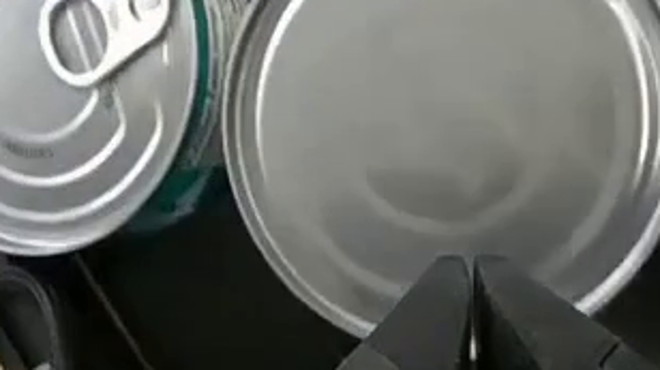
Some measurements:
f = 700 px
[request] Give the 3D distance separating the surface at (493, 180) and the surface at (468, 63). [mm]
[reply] 21
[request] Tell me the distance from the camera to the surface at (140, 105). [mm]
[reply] 143
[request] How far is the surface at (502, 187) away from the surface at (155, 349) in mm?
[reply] 112
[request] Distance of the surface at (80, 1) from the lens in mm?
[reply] 146
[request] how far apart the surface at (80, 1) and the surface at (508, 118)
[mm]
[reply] 91
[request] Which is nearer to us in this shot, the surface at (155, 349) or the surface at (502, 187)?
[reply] surface at (502, 187)
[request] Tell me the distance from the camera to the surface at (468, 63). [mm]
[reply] 119
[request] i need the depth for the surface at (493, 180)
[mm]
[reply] 119
